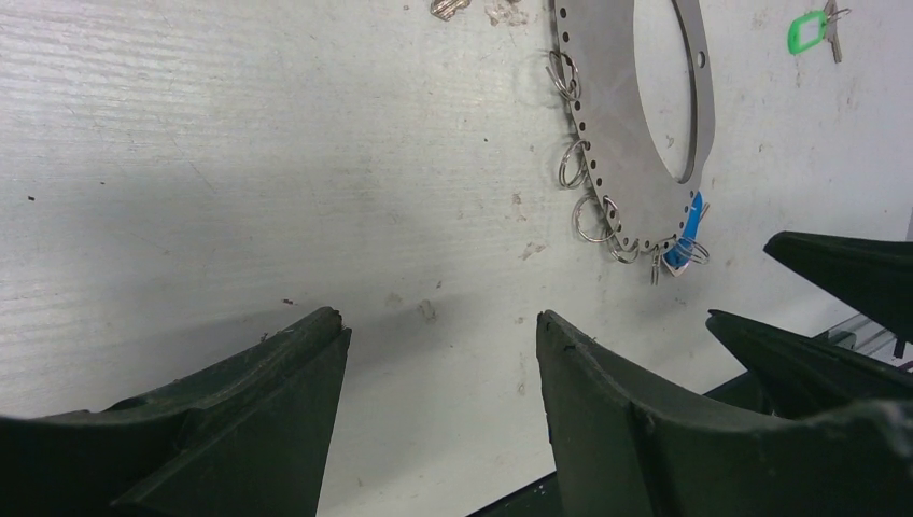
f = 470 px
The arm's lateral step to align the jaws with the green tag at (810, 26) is 25.3 centimetres to the right.
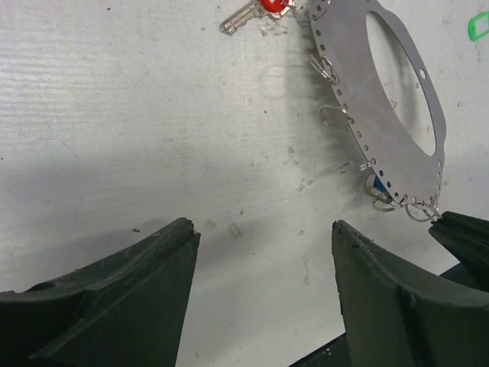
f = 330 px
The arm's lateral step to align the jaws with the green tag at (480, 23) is 22.0 centimetres to the right.
